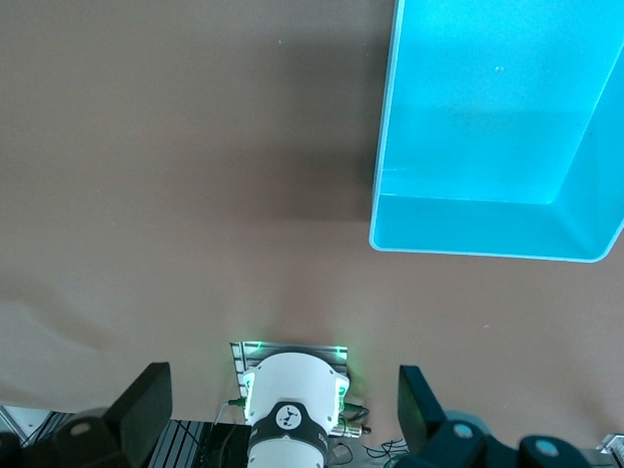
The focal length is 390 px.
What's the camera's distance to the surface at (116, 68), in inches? 16.1 inches
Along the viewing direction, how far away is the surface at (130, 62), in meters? 0.405 meters
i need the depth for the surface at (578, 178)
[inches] 16.5 inches
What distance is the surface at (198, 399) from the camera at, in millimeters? 755 millimeters
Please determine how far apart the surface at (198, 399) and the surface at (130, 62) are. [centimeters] 61.4 centimeters
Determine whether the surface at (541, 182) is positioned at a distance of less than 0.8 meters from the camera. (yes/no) yes
